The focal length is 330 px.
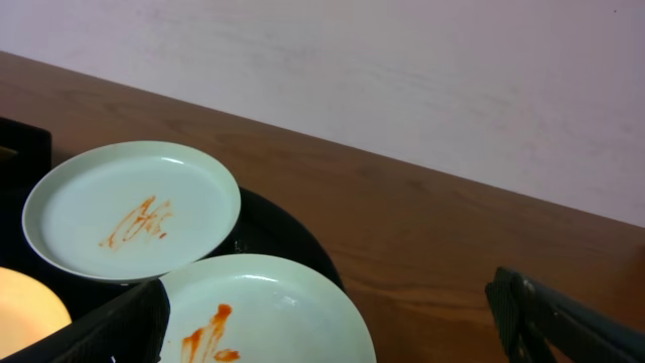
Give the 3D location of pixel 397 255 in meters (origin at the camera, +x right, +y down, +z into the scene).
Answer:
(0.091, 0.088, 0.382)

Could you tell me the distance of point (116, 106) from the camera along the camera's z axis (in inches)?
21.51

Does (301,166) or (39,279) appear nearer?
(39,279)

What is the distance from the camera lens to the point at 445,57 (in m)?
0.526

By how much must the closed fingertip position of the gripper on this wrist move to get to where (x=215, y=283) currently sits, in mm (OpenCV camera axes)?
(-86, 51, 174)

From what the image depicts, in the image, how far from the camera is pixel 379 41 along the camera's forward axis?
529 millimetres

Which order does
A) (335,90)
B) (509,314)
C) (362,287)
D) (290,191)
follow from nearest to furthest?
(509,314), (362,287), (290,191), (335,90)

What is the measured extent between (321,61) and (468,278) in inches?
15.78

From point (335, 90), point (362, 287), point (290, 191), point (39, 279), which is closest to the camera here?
point (39, 279)

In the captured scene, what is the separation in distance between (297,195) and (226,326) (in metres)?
0.218

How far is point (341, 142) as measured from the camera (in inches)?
24.37

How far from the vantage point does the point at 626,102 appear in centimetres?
51.5

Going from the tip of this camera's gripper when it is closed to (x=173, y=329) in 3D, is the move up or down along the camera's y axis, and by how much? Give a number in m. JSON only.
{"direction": "down", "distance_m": 0.073}

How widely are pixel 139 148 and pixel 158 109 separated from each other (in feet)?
0.780

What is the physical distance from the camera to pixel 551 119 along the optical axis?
544 millimetres

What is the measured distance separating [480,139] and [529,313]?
562 millimetres

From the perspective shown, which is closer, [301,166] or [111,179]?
[111,179]

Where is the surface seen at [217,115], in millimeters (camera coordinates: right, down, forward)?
(-190, -120, 607)

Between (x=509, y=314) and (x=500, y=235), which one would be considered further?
(x=500, y=235)

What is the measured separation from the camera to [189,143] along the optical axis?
1.627ft

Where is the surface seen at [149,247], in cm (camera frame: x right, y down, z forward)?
(-15.2, 6.0, 29.1)

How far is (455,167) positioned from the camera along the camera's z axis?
0.608 meters

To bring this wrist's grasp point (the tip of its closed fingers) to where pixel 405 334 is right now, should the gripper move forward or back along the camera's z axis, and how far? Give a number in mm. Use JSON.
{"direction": "forward", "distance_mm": 197}

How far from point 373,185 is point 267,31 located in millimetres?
311

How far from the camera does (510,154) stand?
1.909ft

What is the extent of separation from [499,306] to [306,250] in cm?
25.4

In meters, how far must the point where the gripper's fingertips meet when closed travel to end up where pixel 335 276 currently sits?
0.219
